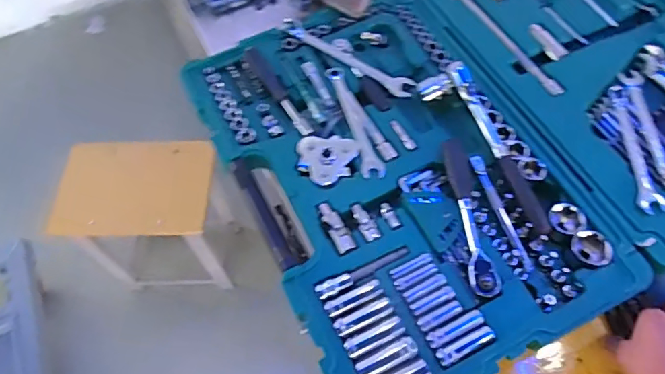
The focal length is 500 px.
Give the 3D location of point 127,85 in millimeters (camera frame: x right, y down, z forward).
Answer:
(-813, -400, 2008)

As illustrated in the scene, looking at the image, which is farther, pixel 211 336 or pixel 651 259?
pixel 211 336

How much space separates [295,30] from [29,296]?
100.0 cm

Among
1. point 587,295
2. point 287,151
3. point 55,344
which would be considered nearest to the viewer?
point 587,295

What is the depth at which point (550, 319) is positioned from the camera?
0.54 metres

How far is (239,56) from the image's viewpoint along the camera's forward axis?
724 mm

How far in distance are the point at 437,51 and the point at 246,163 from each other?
12.24 inches

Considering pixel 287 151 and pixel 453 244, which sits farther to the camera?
pixel 287 151

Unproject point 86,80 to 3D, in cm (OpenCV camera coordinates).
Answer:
(-98.5, -42.5, 202.6)

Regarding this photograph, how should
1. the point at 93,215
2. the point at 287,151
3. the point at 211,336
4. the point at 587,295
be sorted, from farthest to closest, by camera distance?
the point at 211,336 > the point at 93,215 > the point at 287,151 > the point at 587,295

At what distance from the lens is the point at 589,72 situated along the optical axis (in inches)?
27.46

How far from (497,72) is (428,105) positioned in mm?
107

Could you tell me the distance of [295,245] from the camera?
0.62m

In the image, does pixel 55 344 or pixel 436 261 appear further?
pixel 55 344

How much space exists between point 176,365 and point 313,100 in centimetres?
98.1

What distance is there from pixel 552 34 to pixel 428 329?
479 mm

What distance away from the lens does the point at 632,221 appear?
1.886ft

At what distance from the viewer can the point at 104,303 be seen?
1331 mm

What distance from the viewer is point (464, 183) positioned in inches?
23.63

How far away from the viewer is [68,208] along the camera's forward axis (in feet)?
3.52

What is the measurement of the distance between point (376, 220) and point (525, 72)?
1.023ft

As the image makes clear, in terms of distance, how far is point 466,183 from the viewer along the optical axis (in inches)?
23.60

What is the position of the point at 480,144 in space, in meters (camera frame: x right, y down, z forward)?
(0.186, -0.052, 0.632)
